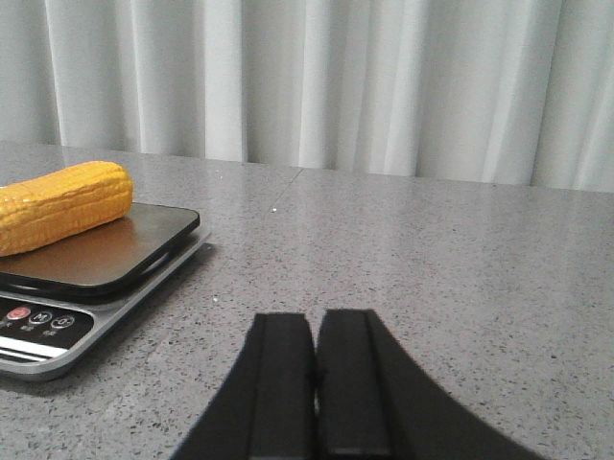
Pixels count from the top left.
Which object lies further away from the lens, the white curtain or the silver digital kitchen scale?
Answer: The white curtain is more distant.
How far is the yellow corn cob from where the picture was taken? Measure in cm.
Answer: Maybe 31.7 centimeters.
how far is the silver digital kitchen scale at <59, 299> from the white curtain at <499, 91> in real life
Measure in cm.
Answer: The distance is about 58.4 centimeters.
